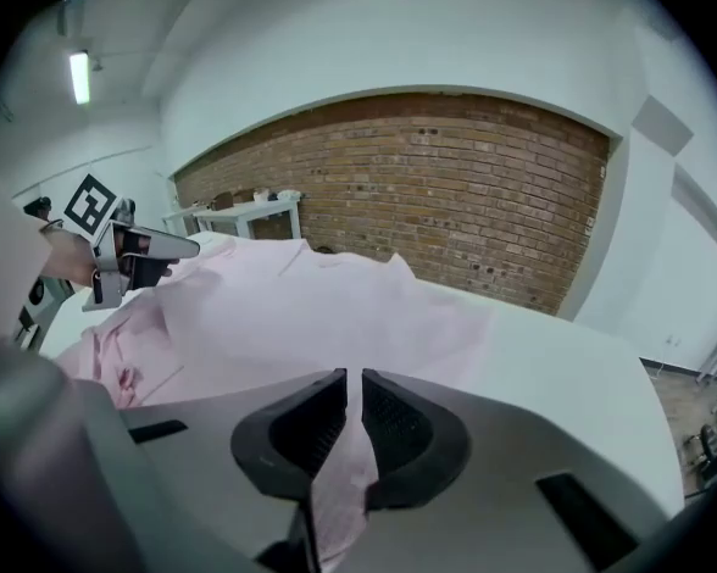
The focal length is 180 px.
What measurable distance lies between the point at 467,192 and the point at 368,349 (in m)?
1.133

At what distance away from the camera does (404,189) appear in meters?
1.046

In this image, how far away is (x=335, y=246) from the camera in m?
1.475

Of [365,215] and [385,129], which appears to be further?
[365,215]

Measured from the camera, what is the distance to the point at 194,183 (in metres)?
1.996

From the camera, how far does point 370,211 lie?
1.214 m

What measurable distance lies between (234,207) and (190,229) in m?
2.644

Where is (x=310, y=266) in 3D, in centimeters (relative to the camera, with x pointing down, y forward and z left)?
(-3.4, 30.5, 8.2)

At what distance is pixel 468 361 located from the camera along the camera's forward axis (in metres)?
0.138

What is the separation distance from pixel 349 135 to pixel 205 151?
6.275ft

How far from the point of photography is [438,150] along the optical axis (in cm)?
85.0

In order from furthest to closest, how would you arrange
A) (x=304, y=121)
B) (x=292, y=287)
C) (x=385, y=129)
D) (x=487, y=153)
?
(x=304, y=121) → (x=385, y=129) → (x=487, y=153) → (x=292, y=287)

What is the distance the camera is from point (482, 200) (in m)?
0.881

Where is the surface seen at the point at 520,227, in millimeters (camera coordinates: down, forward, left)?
(-338, 840, -939)

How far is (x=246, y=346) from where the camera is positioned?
0.492 ft

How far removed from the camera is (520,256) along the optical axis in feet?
2.986

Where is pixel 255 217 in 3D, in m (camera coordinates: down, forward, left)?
(-0.463, 1.091, 0.692)

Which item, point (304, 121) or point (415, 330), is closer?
point (415, 330)

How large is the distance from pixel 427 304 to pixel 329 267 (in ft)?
0.555

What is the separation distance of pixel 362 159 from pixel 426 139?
1.356ft

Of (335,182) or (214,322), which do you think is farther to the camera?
(335,182)

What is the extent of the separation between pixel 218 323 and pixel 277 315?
68mm

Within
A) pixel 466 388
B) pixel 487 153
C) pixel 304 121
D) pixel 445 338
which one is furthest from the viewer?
pixel 304 121
